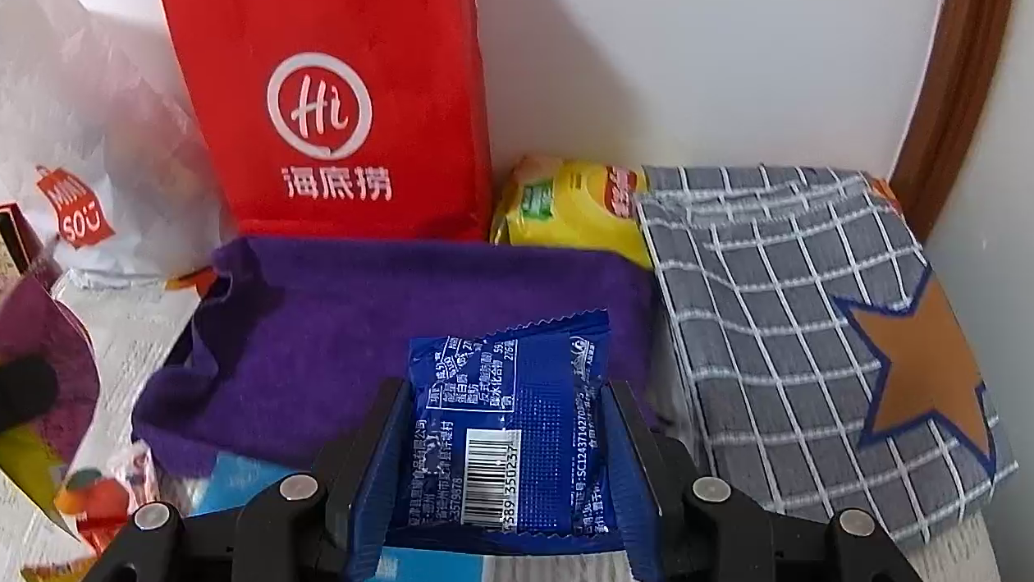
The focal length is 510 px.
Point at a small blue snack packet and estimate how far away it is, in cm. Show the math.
Location: (505, 451)
Edges: (412, 442), (599, 431)
Size in the image = √((599 − 412)² + (442 − 431)²) = 187 px
True size ≈ 4.0 cm
Distance from the camera = focal length × true size ÷ size in the image = 510 × 4.0 ÷ 187 = 10.9 cm
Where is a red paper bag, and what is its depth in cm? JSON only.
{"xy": [328, 55], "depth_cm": 29.9}
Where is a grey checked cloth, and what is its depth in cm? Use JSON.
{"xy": [752, 251], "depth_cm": 37.2}
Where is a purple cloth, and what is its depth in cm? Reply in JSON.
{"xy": [282, 359], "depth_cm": 34.6}
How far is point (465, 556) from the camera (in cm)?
19.3
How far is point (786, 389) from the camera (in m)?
0.283
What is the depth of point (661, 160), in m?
0.462
